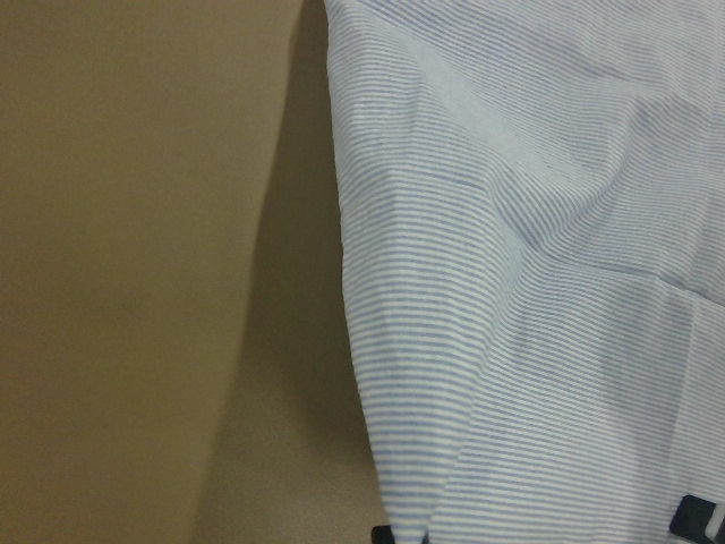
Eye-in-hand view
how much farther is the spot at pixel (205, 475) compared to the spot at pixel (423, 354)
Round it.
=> That's about 4 cm.
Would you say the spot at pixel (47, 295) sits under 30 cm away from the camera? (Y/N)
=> Y
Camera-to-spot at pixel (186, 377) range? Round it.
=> It's about 21 cm away.
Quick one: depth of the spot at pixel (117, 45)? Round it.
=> It's roughly 21 cm from the lens.
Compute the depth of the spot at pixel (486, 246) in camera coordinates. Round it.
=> Estimated at 21 cm.
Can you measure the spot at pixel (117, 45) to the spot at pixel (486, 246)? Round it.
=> It comes to 17 cm.
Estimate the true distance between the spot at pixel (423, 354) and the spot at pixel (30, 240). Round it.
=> ~15 cm
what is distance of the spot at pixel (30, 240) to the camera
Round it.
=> Around 20 cm.
